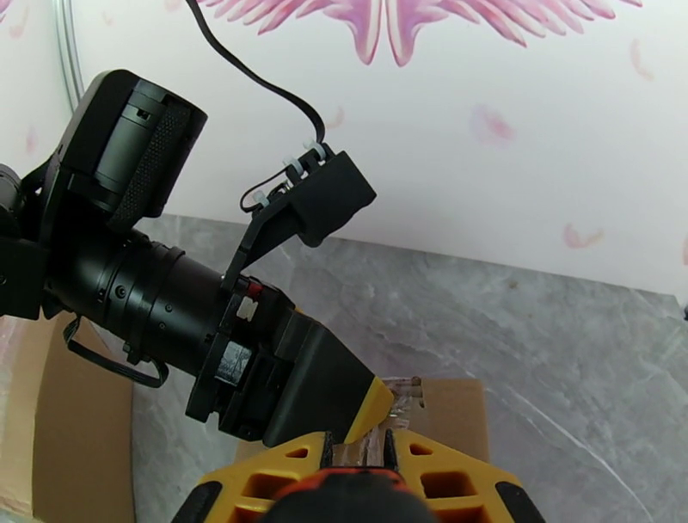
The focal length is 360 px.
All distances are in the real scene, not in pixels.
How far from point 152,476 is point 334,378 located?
291 mm

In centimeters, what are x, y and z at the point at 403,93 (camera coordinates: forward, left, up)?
(39.4, -5.8, 20.1)

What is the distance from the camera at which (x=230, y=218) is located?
1.964 feet

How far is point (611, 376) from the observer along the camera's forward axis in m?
0.34

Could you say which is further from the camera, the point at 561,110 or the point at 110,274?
the point at 561,110

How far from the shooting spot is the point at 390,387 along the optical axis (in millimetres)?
192

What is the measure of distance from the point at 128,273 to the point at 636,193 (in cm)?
54.4

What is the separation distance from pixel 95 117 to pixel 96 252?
0.06 m

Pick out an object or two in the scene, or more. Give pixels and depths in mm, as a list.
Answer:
- box (451,403): 180 mm

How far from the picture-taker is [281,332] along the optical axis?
14.9cm

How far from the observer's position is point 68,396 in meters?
0.21

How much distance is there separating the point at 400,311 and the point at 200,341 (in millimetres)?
321

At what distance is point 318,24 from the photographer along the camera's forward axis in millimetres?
360

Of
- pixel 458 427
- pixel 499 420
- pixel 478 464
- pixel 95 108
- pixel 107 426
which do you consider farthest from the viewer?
pixel 499 420

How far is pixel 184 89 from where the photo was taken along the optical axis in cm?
45.6

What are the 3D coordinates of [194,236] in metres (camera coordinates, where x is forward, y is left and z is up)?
(0.574, 0.272, 0.044)

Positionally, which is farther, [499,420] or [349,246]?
[349,246]

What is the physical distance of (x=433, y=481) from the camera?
68 millimetres
